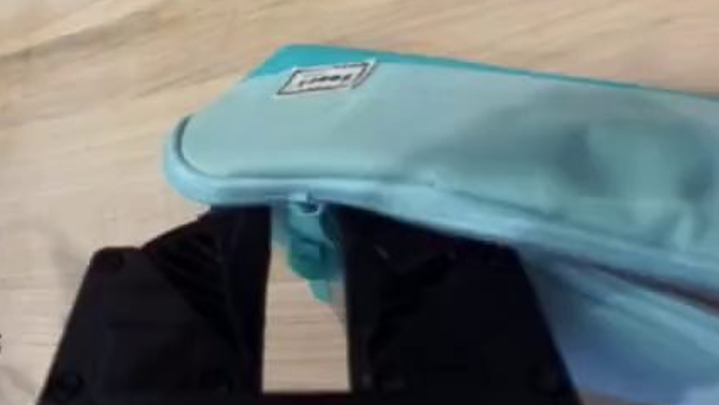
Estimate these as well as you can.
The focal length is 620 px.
Q: Given the surface at column 210, row 85 and the surface at column 36, row 264, return the one closer to the camera. Reply in plain English.
A: Of the surface at column 210, row 85 and the surface at column 36, row 264, the lower depth value goes to the surface at column 210, row 85.
Q: distance from camera to the surface at column 662, row 152? Reply in plain English.
A: The surface at column 662, row 152 is at a depth of 0.14 meters.
Q: Tell me the distance from the camera to the surface at column 9, row 262. Reply in plain English.
A: The surface at column 9, row 262 lies at roughly 0.36 meters from the camera.
Q: how far between the surface at column 36, row 264 and the surface at column 179, row 201
Reply in plain English.
A: Measured in 3D, the distance from the surface at column 36, row 264 to the surface at column 179, row 201 is 0.12 meters.
Q: distance camera the surface at column 194, row 103
Reply in plain English.
A: Along the camera's viewing axis, the surface at column 194, row 103 is 0.30 meters out.
Q: depth from camera for the surface at column 179, row 201
Reply in plain English.
A: The depth of the surface at column 179, row 201 is 0.30 meters.
Q: Please report the distance between the lens and the surface at column 172, row 75. Reply in plain English.
A: From the lens, the surface at column 172, row 75 is about 0.30 meters away.
